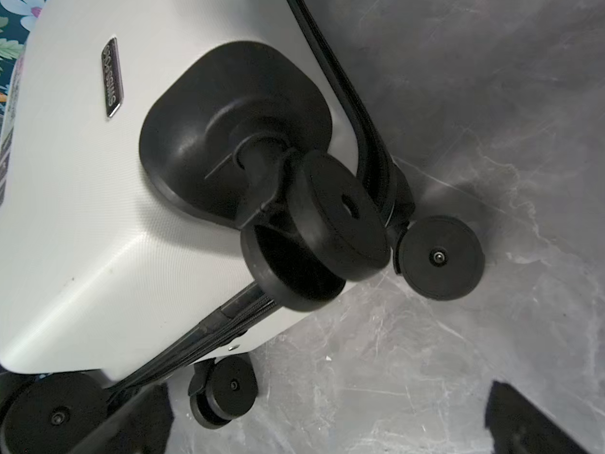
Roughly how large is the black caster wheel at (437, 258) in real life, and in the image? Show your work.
Actual size ~ 5.8 cm
Opposite edges: (398, 265), (482, 251)
Size in pixels = sqrt((482 - 398)**2 + (265 - 251)**2) = 85 px
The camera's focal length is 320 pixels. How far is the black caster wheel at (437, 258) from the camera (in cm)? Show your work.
Depth = focal length * actual size / size in pixels = 320 * 5.8 / 85 = 21.8 cm
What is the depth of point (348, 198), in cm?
13.4
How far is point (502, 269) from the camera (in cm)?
24.5
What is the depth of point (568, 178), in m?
0.231
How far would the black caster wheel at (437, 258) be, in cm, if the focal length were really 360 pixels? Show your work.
Depth = focal length * actual size / size in pixels = 360 * 5.8 / 85 = 24.6 cm
